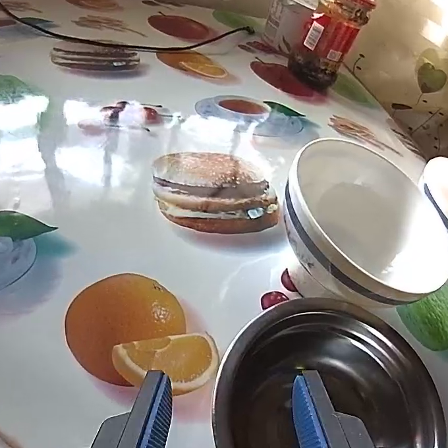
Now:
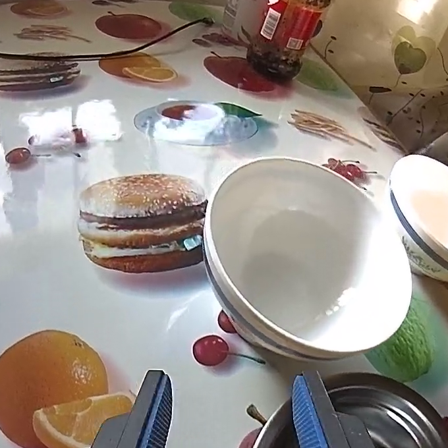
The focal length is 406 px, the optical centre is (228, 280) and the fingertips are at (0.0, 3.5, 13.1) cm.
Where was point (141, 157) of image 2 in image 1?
[203, 138]
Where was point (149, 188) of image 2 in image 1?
[214, 164]
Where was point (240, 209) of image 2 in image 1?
[307, 182]
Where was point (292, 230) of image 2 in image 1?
[349, 203]
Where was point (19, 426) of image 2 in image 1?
[97, 358]
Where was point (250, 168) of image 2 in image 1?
[316, 146]
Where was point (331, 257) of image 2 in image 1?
[381, 229]
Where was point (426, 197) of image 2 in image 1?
out of view
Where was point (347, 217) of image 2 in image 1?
[396, 194]
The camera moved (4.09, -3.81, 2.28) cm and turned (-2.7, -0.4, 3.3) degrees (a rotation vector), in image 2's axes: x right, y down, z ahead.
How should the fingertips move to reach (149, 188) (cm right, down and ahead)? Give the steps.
In image 1: (214, 164)
Lens distortion: small
With the camera's turn undone = (214, 164) rotated by (2.7, 0.4, -3.3) degrees = (209, 144)
Shift in x = 209 - 149 = 60 px
Pixels from centre = 209 - 228 = -19 px
Depth = (focal length * move right - pixels from centre * move ahead) / shift = (406 * 4.09 - (-19) * 2.28) / 60 = (1660.54 - (-43.32)) / 60 = 1703.86 / 60 = 28.4 cm
Right of the camera ~ -5.6 cm
Down from the camera ~ -6.6 cm
From the fingertips = (right, down, depth) - fingertips = (-5.6, -6.6, 28.4) - (0.0, 3.5, 13.1) = (-5.6, -10.1, 15.3) cm
Between the fingers? no
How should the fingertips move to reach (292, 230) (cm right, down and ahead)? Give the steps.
In image 1: (349, 203)
Lens distortion: too large to triangulate
Depth ~ 21.8 cm
Right of the camera = (x - centre x) * depth / focal length = (292 - 228) * 21.8 / 406 = 3.4 cm
Down from the camera = (y - centre y) * depth / focal length = (230 - 280) * 21.8 / 406 = -2.7 cm
From the fingertips = (right, down, depth) - fingertips = (3.4, -2.7, 21.8) - (0.0, 3.5, 13.1) = (3.4, -6.2, 8.7) cm
Between the fingers? no
